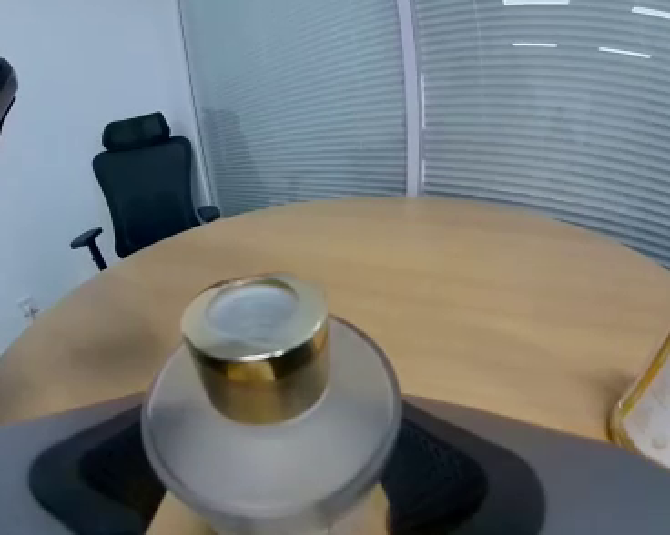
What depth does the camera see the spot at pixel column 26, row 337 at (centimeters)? 20.5cm from the camera.
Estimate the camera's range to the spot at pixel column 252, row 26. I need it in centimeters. 77.4cm, roughly.
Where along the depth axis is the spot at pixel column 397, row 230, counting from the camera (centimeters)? Approximately 49.7cm.
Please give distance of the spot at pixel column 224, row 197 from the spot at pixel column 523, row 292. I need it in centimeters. 129.1cm or so.
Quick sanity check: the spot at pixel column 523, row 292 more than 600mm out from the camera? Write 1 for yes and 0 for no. 0
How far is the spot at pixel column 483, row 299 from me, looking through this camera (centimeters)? Approximately 29.8cm.
